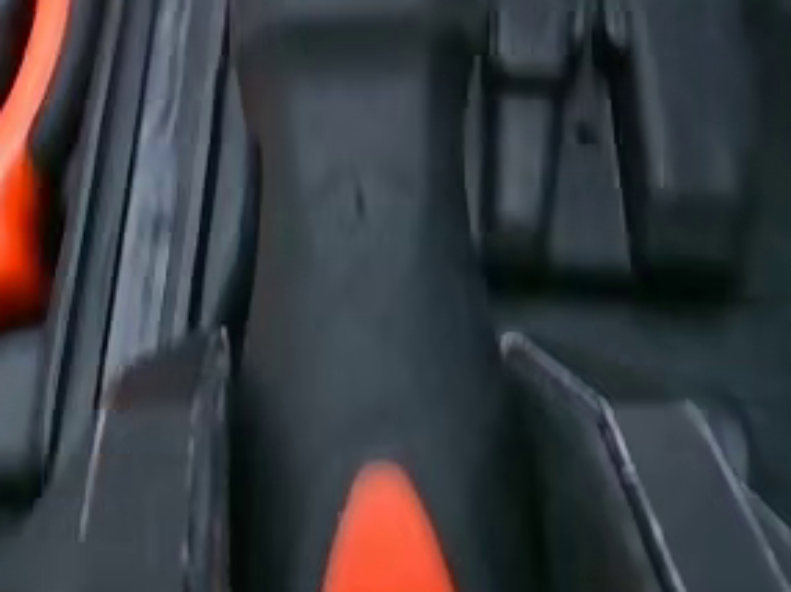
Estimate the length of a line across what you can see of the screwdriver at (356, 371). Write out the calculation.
True size ≈ 2.0 cm
Edge pixels: (238, 382), (500, 358)
Size in the image = √((500 - 238)² + (382 - 358)²) = 263 px
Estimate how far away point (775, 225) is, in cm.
16.1
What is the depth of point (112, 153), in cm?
13.9
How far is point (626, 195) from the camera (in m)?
0.157
